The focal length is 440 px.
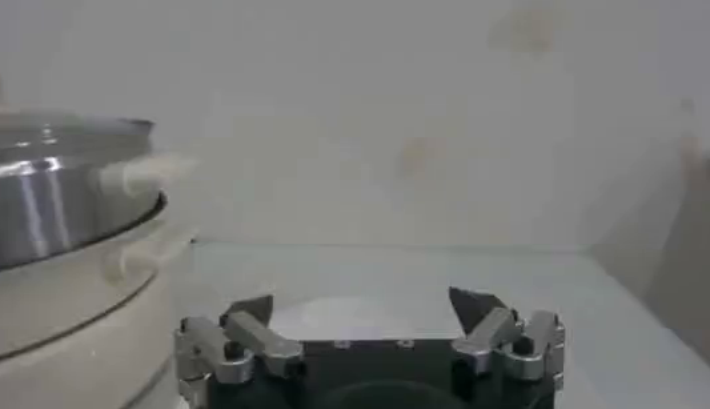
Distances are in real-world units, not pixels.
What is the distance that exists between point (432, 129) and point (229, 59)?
0.315 metres

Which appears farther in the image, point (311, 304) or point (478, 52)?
point (478, 52)

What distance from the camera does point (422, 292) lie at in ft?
1.765

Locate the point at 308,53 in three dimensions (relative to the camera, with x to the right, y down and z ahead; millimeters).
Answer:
(-67, -216, 617)

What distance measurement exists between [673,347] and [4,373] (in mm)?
561

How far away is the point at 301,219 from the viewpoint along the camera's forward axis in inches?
27.22

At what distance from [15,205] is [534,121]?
59.9cm

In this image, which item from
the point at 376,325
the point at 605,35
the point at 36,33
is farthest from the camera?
the point at 36,33

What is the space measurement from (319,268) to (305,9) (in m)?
0.361

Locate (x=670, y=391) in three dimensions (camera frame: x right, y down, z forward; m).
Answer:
(0.267, 0.157, 0.374)

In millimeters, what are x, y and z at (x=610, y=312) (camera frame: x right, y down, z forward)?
(290, 122, 499)

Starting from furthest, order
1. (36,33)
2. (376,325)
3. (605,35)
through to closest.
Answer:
1. (36,33)
2. (605,35)
3. (376,325)

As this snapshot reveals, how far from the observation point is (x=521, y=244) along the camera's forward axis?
0.671m

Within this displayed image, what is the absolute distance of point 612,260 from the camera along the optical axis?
66.7cm

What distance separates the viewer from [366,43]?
1.986 ft

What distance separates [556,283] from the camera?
571 mm

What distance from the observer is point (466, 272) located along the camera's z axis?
0.596 m

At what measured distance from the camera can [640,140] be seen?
61.5 cm

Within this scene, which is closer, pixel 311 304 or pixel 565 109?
pixel 311 304

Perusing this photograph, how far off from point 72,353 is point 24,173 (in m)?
0.130

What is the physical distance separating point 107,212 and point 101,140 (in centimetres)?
5.0

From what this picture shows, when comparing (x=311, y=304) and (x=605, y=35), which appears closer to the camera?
(x=311, y=304)

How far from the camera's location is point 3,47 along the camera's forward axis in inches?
26.09
